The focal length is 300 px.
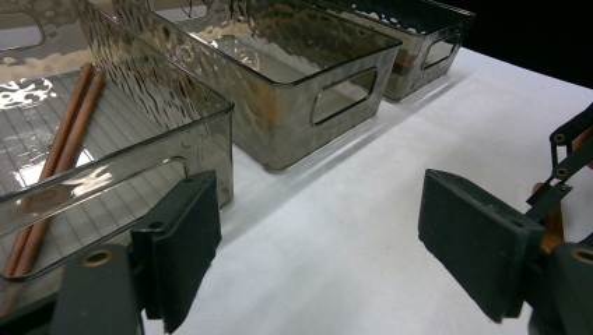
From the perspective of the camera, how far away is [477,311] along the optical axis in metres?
0.172

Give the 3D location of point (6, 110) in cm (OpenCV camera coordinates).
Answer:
(-24.8, -4.9, 25.7)

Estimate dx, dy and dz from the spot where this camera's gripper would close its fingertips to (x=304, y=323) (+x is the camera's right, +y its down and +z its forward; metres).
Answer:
(-0.006, 0.074, 0.044)

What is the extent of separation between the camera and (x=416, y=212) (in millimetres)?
223

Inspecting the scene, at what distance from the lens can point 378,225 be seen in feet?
0.691

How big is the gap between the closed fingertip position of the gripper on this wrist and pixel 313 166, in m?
0.136

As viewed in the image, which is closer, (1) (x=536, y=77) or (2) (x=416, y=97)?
(2) (x=416, y=97)

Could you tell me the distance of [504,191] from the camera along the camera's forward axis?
0.251m

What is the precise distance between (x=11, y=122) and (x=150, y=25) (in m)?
0.138

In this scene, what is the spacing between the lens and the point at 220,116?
0.511 feet

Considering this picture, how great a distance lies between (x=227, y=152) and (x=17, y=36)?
0.263 metres

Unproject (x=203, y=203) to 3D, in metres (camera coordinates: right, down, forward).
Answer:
(-0.026, 0.010, 0.085)

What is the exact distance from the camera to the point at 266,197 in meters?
0.219

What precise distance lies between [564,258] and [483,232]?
0.055ft

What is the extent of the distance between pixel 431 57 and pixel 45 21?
0.407 metres

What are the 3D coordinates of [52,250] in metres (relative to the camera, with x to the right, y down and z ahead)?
(-0.137, 0.047, 0.169)

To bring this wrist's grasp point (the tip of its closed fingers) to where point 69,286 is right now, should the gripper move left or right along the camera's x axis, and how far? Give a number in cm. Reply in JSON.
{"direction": "left", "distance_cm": 5.0}

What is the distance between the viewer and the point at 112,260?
6.1 centimetres

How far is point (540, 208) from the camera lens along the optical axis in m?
0.199

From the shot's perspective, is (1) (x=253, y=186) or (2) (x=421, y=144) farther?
(2) (x=421, y=144)

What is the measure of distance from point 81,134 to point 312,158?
18.5cm

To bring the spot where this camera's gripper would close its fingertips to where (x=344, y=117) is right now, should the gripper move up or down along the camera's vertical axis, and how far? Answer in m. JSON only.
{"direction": "up", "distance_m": 0.051}

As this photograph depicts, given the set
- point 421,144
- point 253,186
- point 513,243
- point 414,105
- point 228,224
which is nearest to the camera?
point 513,243

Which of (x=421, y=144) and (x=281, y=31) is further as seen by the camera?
(x=281, y=31)

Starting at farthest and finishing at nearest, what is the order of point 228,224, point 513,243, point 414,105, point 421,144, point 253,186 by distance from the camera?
point 414,105 > point 421,144 > point 253,186 > point 228,224 > point 513,243

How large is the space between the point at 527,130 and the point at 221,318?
14.23 inches

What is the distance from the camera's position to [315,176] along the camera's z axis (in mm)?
240
